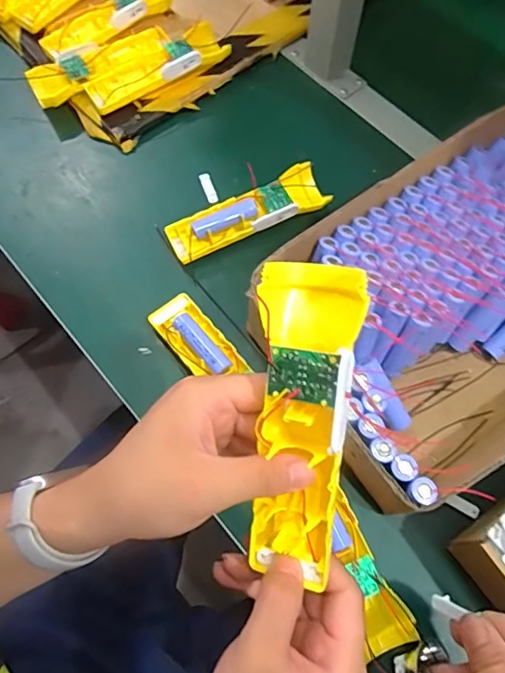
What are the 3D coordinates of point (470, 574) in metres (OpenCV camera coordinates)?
(0.172, 0.187, 0.397)

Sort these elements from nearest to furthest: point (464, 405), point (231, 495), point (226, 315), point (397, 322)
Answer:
point (231, 495) → point (397, 322) → point (464, 405) → point (226, 315)

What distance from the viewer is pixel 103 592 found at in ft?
1.692

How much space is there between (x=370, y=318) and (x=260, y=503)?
0.191m

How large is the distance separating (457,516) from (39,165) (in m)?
0.540

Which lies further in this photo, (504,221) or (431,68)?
(431,68)

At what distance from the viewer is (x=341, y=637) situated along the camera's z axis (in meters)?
0.249

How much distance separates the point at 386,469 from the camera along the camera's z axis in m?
0.355

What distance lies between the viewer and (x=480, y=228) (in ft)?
1.446

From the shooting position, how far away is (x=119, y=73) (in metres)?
0.557

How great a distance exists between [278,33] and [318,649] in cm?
64.1

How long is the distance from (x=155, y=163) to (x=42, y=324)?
0.841 meters

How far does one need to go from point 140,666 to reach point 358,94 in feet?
2.120

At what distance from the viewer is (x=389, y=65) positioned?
0.893m

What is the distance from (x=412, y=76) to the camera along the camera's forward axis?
2.996 feet

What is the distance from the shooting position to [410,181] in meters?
0.457

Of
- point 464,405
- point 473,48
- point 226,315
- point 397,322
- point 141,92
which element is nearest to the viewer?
point 397,322

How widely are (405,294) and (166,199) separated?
27.4 cm

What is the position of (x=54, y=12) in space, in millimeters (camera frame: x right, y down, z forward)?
(-235, -384, 598)

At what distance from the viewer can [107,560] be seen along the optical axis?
0.533m

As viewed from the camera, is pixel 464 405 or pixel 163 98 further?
pixel 163 98

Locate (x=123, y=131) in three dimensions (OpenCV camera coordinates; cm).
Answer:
(-14.1, -22.5, 55.2)

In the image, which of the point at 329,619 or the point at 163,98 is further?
the point at 163,98
